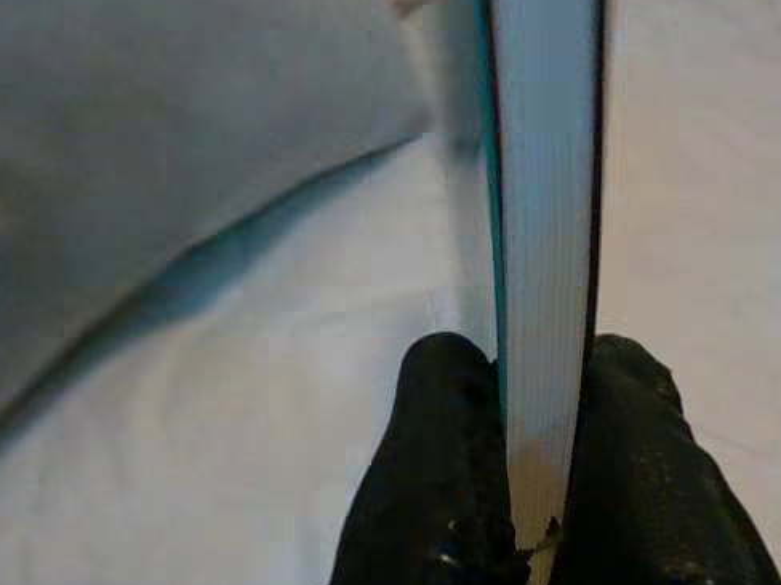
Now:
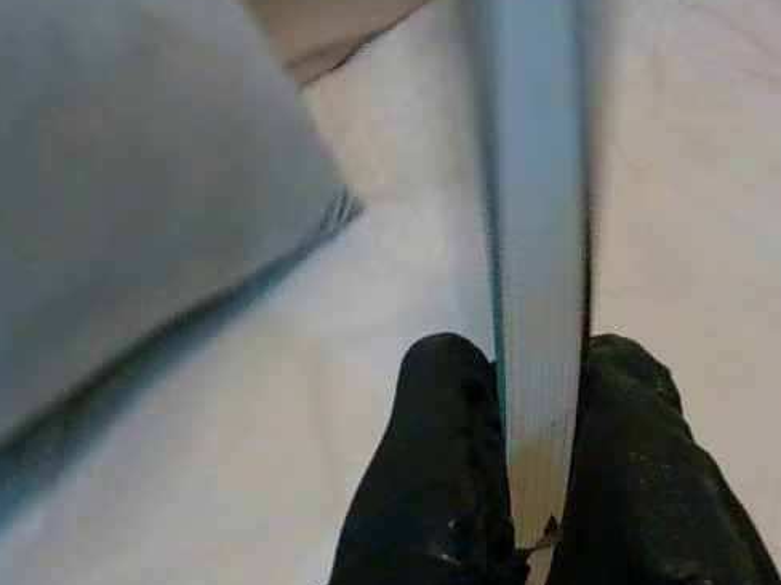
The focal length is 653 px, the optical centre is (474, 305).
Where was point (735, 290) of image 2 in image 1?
[729, 190]
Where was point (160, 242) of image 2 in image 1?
[327, 115]
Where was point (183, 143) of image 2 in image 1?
[341, 46]
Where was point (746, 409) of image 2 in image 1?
[740, 259]
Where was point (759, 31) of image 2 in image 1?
[742, 17]
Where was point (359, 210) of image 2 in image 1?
[440, 123]
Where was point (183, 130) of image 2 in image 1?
[341, 37]
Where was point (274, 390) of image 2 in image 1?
[393, 239]
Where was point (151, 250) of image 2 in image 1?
[322, 119]
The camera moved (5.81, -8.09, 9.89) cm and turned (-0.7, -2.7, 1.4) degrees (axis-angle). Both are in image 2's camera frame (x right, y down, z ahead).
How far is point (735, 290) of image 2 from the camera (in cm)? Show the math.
Match in image 1: (729, 190)
Lens distortion: small
Without the rotation = (729, 190) rotated by (0.7, 2.7, -1.4) degrees = (763, 173)
Shift in y = 173 − 290 = -117 px
Pixels from centre = 173 − 305 = -132 px
Depth = (focal length × move down − pixels from centre × move ahead) / shift = (653 × (-8.09) − (-132) × 9.89) / (-117) = (-5282.77 − (-1305.48)) / (-117) = -3977.29 / (-117) = 34.0 cm
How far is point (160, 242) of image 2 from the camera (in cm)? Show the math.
Match in image 1: (327, 115)
Lens distortion: small
Without the rotation = (327, 115) rotated by (0.7, 2.7, -1.4) degrees = (354, 111)
Shift in x = 354 − 160 = 194 px
Pixels from centre = 354 − 474 = -120 px
Depth = (focal length × move right − pixels from centre × move ahead) / shift = (653 × 5.81 − (-120) × 9.89) / 194 = (3793.93 − (-1186.8)) / 194 = 4980.73 / 194 = 25.7 cm
